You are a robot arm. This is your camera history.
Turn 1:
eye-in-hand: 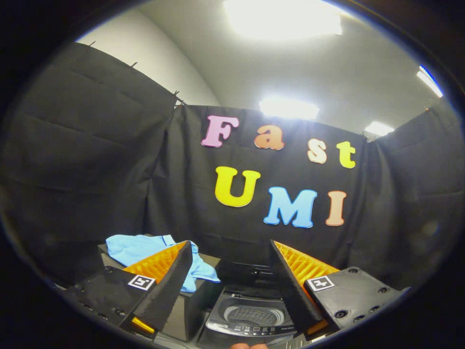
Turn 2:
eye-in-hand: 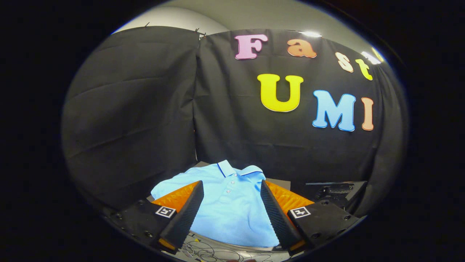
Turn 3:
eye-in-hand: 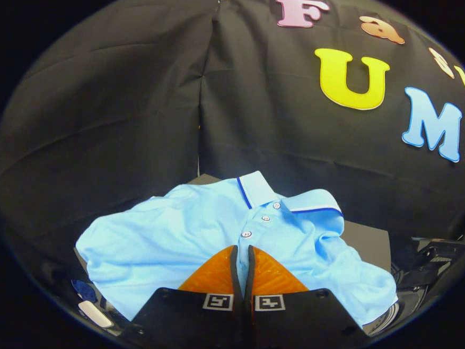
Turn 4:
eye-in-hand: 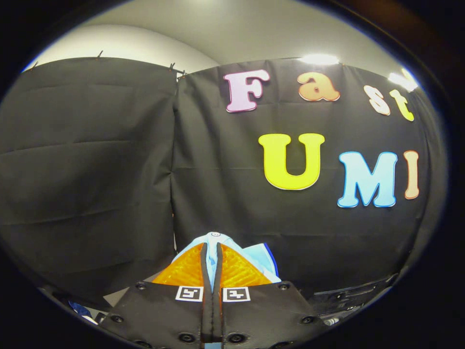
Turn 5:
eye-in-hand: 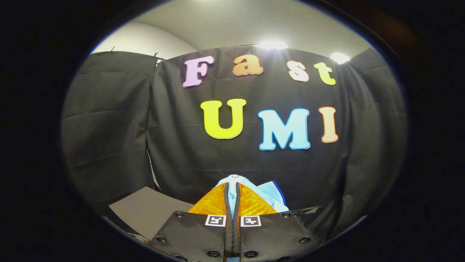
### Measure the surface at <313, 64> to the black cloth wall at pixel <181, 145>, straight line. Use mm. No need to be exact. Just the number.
1276

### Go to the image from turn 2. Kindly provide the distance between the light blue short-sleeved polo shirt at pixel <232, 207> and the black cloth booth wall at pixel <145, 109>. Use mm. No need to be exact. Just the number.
732

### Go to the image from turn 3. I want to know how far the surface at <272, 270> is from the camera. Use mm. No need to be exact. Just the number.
100

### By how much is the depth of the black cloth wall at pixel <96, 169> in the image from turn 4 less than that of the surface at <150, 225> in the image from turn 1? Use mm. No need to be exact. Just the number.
521

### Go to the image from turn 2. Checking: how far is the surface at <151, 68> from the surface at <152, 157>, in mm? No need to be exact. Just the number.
680

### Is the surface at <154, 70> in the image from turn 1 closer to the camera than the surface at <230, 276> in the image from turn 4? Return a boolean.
false

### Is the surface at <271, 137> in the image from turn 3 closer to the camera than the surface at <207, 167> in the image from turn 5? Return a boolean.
true

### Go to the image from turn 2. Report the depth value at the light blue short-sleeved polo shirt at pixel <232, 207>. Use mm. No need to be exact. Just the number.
233

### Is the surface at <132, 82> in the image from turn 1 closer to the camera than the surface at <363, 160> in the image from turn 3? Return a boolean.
false

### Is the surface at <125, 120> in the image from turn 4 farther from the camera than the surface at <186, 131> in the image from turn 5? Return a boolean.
false

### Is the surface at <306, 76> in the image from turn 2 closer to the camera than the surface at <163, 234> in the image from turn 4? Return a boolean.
true

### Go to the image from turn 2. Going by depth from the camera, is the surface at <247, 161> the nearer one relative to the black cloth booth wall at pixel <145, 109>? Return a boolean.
false

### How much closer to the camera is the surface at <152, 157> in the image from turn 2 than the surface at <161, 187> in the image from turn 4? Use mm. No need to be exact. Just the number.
175

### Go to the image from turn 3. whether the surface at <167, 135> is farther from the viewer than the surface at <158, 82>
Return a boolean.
true

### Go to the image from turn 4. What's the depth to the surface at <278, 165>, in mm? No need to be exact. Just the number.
742

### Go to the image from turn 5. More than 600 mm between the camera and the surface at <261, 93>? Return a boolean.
true

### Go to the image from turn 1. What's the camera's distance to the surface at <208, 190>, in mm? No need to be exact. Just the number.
1117

